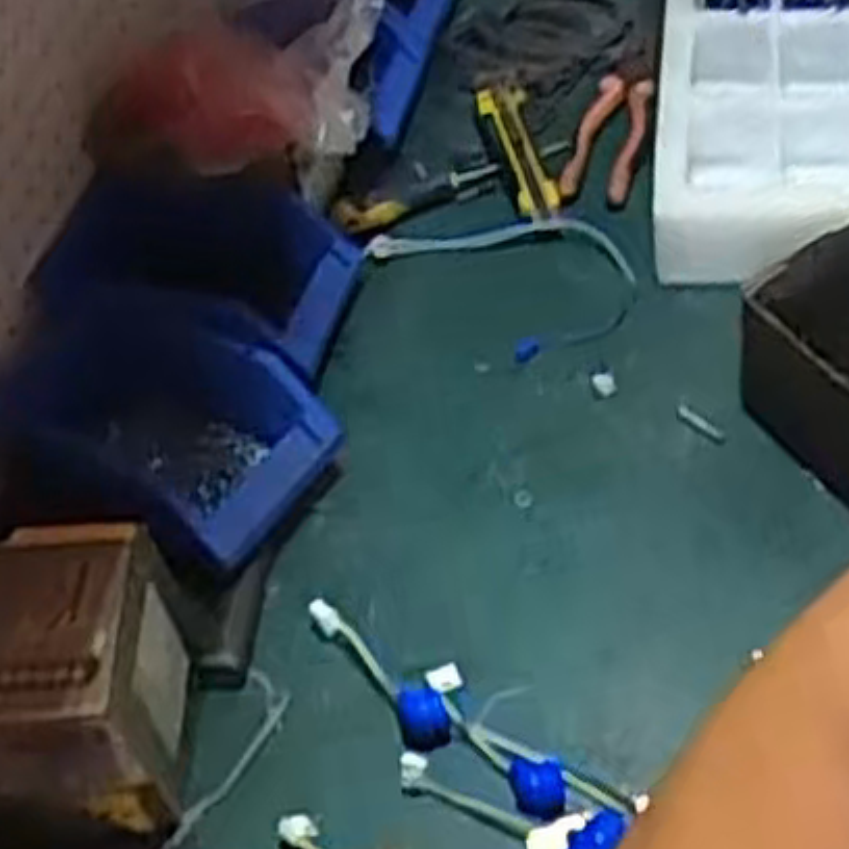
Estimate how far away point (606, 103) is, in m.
1.099
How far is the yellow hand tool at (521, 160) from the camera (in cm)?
107.4
